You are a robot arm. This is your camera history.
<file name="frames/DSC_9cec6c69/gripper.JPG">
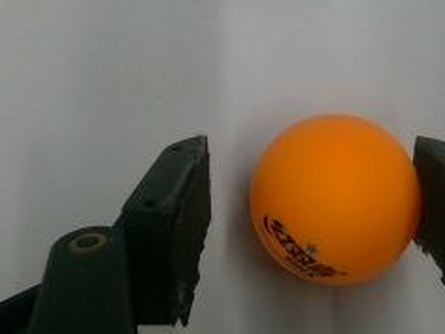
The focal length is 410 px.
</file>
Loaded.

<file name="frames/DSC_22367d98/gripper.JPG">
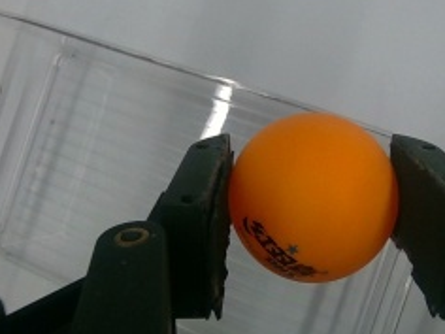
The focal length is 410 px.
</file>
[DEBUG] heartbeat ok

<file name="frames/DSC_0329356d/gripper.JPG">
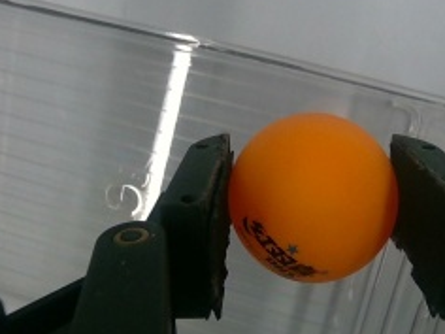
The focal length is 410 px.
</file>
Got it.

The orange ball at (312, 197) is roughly 3.4 centimetres across.
